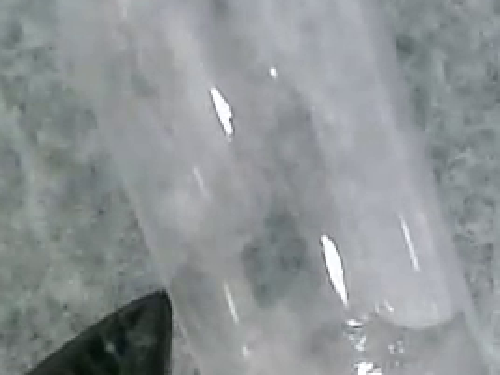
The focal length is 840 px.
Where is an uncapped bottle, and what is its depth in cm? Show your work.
Location: (265, 168)
Edge pixels: (130, 195), (412, 110)
Size in the image = √((412 - 130)² + (195 - 110)²) = 295 px
Actual size ≈ 5.1 cm
Depth = focal length · actual size / size in the image = 840 · 5.1 / 295 = 14.5 cm
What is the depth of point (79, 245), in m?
0.139
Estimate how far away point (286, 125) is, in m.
0.137
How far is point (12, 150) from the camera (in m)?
0.134
